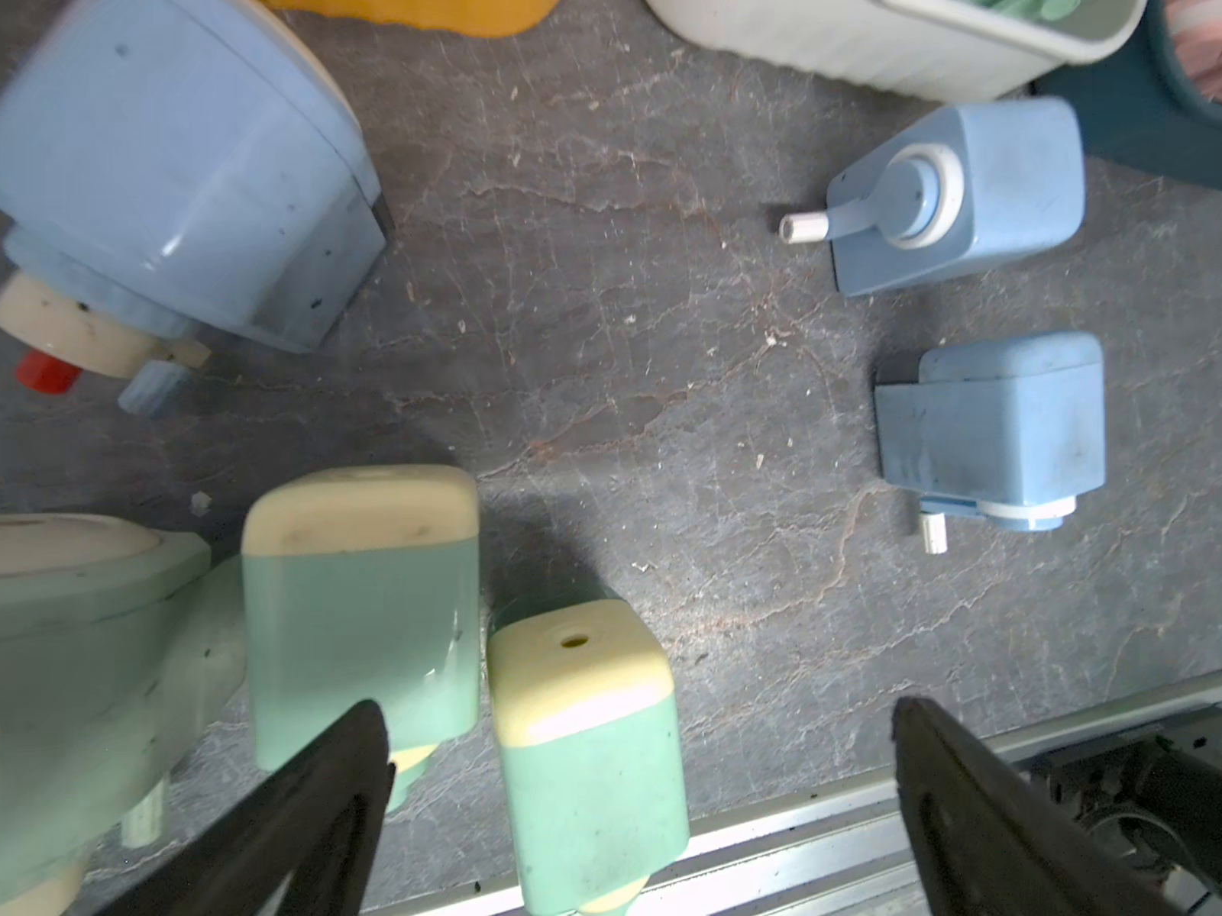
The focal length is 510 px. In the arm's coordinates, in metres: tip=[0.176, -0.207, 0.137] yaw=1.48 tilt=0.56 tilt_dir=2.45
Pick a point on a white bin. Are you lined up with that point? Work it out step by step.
White bin: at (930, 49)
Where the gripper would land: (531, 568)
Offset right in the image: about 0.161 m
Offset up in the image: about 0.205 m
Image right, in the arm's axes = (cos(yaw), sin(yaw)) = (cos(1.48), sin(1.48)) = (0.091, 0.996)
Image up, in the arm's axes = (-sin(yaw), cos(yaw)) = (-0.996, 0.091)
Move = offset right * image right + offset up * image up = 0.161 * (0.091, 0.996) + 0.205 * (-0.996, 0.091) = (-0.190, 0.179) m
Goal = tip + move = (0.176, -0.207) + (-0.190, 0.179) = (-0.014, -0.028) m
Distance to move = sqrt((-0.190)^2 + 0.179^2) = 0.261 m
Lined up (within 0.02 m)? 0.261 >= 0.02, so no
